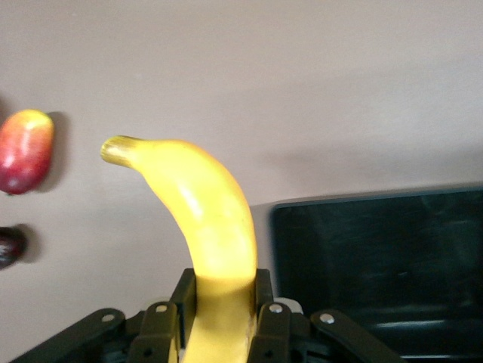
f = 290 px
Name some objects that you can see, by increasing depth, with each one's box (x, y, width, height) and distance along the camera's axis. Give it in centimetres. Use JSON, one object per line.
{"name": "black tray", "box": [271, 188, 212, 173], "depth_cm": 37.0}
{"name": "red mango", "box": [0, 110, 54, 84], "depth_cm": 37.6}
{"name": "dark purple fruit", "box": [0, 227, 27, 42], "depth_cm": 40.6}

